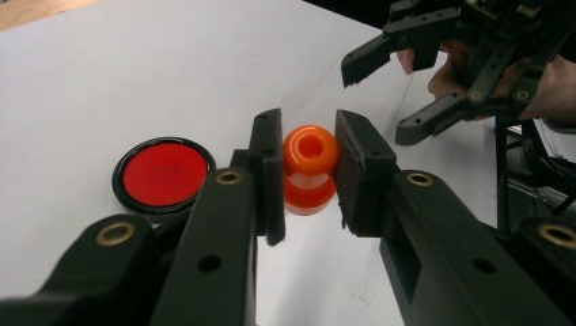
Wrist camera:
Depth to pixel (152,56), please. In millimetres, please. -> 310 mm
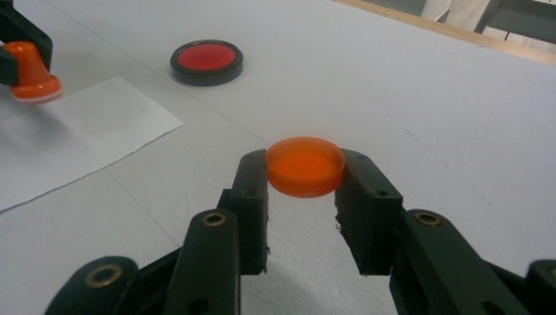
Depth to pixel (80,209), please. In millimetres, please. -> 168 mm
